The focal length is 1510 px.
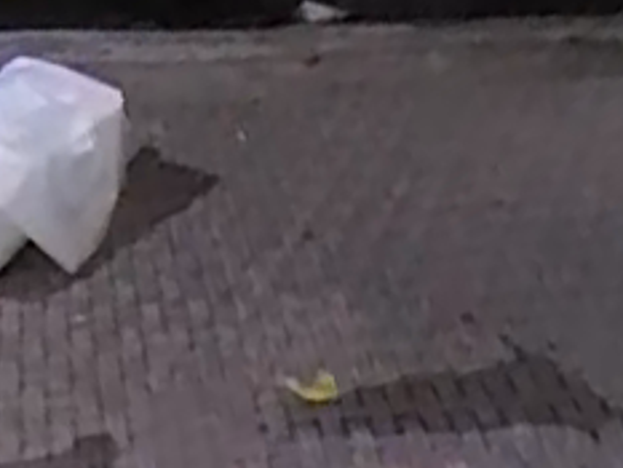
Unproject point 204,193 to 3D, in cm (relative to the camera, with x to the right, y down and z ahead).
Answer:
(-5.0, -1.9, 70.9)

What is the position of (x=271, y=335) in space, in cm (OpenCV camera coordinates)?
(-1.6, 4.1, 61.5)

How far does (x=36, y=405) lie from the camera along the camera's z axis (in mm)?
565

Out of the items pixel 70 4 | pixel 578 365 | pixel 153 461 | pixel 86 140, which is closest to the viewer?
pixel 153 461

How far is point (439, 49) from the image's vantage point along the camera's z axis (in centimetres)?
154.4

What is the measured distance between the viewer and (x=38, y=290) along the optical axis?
2.097 ft

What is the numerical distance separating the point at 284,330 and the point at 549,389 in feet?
0.35

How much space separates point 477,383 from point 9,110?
0.795 ft

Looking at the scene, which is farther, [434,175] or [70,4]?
[70,4]

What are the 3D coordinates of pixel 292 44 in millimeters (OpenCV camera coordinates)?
(-19, -195, 1554)

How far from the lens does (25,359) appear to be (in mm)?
592

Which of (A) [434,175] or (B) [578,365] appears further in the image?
(A) [434,175]

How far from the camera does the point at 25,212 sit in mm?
642

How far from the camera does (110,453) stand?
54.0 cm

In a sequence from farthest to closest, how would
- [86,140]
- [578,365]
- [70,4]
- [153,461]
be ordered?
[70,4], [86,140], [578,365], [153,461]

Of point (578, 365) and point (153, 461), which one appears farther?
point (578, 365)

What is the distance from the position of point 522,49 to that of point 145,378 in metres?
1.06

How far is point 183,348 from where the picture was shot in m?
0.60

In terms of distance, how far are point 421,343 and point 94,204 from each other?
0.17 metres

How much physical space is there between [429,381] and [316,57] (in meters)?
0.98

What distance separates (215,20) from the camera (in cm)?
158.2

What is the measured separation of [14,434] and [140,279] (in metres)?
0.11

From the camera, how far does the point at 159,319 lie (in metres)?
0.61
